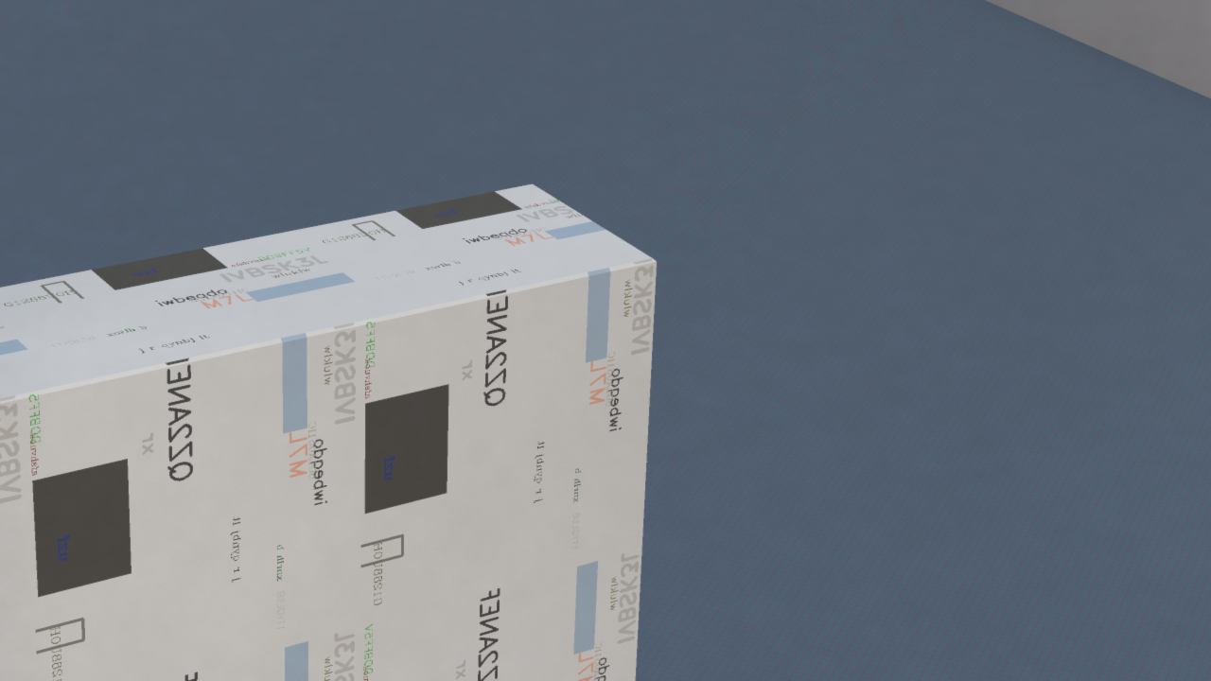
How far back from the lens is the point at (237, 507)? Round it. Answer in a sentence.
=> Along the camera's viewing axis, the point at (237, 507) is 0.7 m out.
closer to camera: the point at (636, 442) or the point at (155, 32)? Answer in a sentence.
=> When the point at (636, 442) and the point at (155, 32) are compared by distance to the camera, the closer is the point at (636, 442).
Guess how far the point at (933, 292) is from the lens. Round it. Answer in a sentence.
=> From the lens, the point at (933, 292) is about 3.4 m away.
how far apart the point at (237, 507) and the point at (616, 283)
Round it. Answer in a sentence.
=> The direct distance between the point at (237, 507) and the point at (616, 283) works out to 0.1 m.
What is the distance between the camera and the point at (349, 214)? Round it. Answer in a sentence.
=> The point at (349, 214) appears at a camera distance of 3.6 m.
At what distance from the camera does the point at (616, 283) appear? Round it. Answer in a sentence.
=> The point at (616, 283) lies at roughly 0.7 m from the camera.
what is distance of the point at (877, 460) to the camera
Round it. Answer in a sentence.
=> The distance from the camera to the point at (877, 460) is 3.0 m.
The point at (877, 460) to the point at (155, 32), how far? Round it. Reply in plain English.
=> Straight-line distance, the point at (877, 460) to the point at (155, 32): 1.6 m.
